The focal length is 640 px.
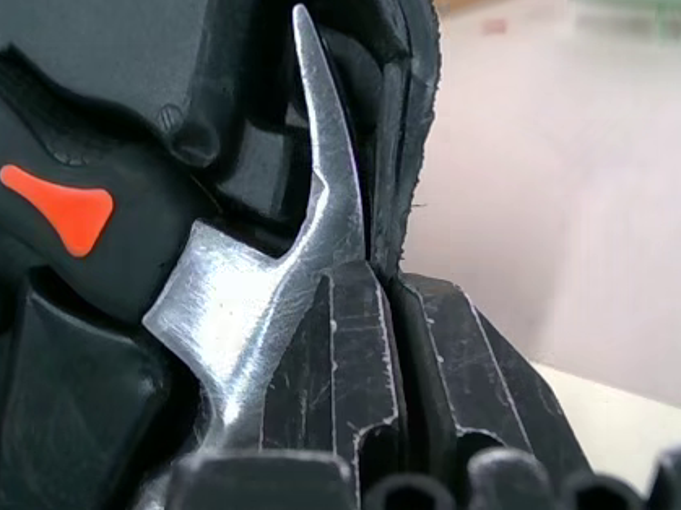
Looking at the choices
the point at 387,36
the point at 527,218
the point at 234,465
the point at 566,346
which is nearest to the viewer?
the point at 234,465

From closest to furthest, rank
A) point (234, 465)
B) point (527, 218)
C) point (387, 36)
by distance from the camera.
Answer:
1. point (234, 465)
2. point (387, 36)
3. point (527, 218)

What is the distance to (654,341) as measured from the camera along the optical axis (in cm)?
16.0

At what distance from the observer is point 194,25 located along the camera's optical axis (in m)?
0.114

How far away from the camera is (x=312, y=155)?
0.119 m

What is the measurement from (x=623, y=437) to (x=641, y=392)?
0.014 m

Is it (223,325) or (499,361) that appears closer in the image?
(499,361)

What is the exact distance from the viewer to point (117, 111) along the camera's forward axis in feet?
0.384

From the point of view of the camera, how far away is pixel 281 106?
126mm

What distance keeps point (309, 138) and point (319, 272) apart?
0.084ft

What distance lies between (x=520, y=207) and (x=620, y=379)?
0.196 ft

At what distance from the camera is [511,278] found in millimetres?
173

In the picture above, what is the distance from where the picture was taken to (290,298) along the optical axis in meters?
0.114

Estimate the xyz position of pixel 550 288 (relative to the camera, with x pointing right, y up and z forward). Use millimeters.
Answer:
(56, -9, 171)

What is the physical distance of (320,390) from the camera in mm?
70

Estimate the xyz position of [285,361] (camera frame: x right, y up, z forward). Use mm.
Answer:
(-7, -14, 86)

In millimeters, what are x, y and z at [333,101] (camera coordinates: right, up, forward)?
(-1, 28, 118)

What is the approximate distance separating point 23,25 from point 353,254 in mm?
73

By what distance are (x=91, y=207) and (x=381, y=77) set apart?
0.059 m

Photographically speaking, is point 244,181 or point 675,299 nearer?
point 244,181

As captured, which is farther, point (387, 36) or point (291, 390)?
point (387, 36)

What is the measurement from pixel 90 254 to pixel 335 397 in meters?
0.069

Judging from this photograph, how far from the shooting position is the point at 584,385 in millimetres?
151
